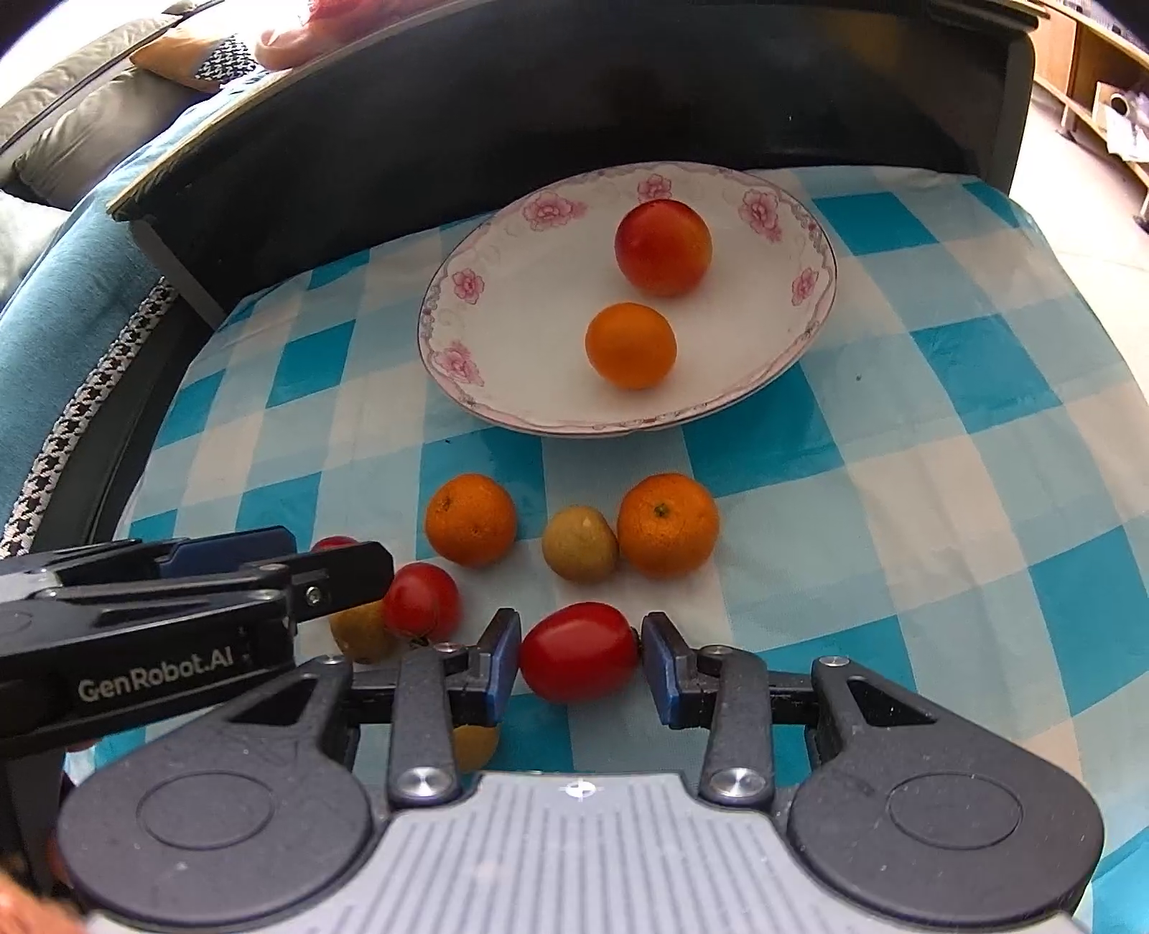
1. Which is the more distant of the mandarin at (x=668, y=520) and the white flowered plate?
white flowered plate
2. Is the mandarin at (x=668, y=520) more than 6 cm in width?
no
